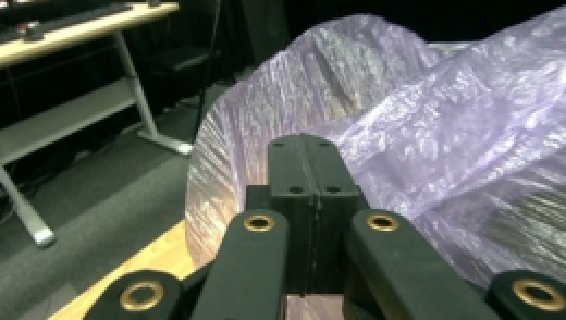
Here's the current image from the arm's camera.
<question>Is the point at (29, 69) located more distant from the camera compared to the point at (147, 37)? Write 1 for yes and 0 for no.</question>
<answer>0</answer>
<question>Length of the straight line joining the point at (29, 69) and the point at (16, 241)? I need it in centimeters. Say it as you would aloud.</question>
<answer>Seventy-nine centimetres</answer>
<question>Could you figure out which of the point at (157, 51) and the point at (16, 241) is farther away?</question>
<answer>The point at (157, 51)</answer>
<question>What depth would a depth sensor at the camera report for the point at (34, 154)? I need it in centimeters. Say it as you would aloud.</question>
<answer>One hundred eighty-two centimetres</answer>
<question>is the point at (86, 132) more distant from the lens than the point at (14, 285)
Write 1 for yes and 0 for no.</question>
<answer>1</answer>
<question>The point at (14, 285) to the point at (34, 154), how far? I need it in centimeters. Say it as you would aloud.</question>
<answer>Seventy-eight centimetres</answer>
